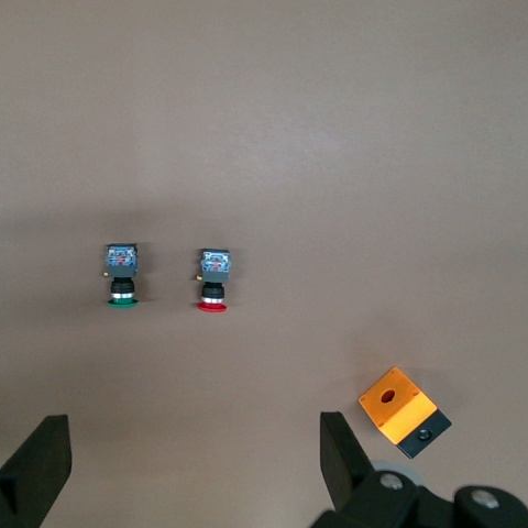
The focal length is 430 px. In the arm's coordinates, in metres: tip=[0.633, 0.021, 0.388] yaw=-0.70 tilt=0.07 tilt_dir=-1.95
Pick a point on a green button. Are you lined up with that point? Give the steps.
Green button: pixel (122, 276)
Spot straight below the gripper: (204, 259)
Gap right in the image ≈ -0.100 m
Gap up in the image ≈ -0.019 m
Image right, in the arm's axes = (cos(yaw), sin(yaw)) = (cos(-0.70), sin(-0.70)) = (0.765, -0.644)
Image up, in the arm's axes = (-sin(yaw), cos(yaw)) = (0.644, 0.765)
Move = gap right * image right + gap up * image up = -0.100 * (0.765, -0.644) + (-0.019) * (0.644, 0.765) = (-0.089, 0.050) m
Goal = tip + move = (0.633, 0.021) + (-0.089, 0.050) = (0.544, 0.071) m
Distance to move = sqrt((-0.089)^2 + 0.050^2) = 0.102 m
Lined up (within 0.02 m)? 0.102 >= 0.02, so no
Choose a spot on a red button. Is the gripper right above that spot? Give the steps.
Red button: pixel (213, 278)
Spot straight below the gripper: (204, 259)
Gap right in the image ≈ 0.011 m
Gap up in the image ≈ -0.025 m
Image right, in the arm's axes = (cos(yaw), sin(yaw)) = (cos(-0.70), sin(-0.70)) = (0.765, -0.644)
Image up, in the arm's axes = (-sin(yaw), cos(yaw)) = (0.644, 0.765)
Move = gap right * image right + gap up * image up = 0.011 * (0.765, -0.644) + (-0.025) * (0.644, 0.765) = (-0.008, -0.026) m
Goal = tip + move = (0.633, 0.021) + (-0.008, -0.026) = (0.625, -0.005) m
Distance to move = sqrt((-0.008)^2 + (-0.026)^2) = 0.027 m
Lined up (within 0.02 m)? 0.027 >= 0.02, so no
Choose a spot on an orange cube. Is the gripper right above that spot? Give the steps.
Orange cube: pixel (402, 408)
Spot straight below the gripper: (204, 259)
Gap right in the image ≈ 0.242 m
Gap up in the image ≈ -0.187 m
Image right, in the arm's axes = (cos(yaw), sin(yaw)) = (cos(-0.70), sin(-0.70)) = (0.765, -0.644)
Image up, in the arm's axes = (-sin(yaw), cos(yaw)) = (0.644, 0.765)
Move = gap right * image right + gap up * image up = 0.242 * (0.765, -0.644) + (-0.187) * (0.644, 0.765) = (0.065, -0.299) m
Goal = tip + move = (0.633, 0.021) + (0.065, -0.299) = (0.698, -0.278) m
Distance to move = sqrt(0.065^2 + (-0.299)^2) = 0.306 m
Lined up (within 0.02 m)? 0.306 >= 0.02, so no
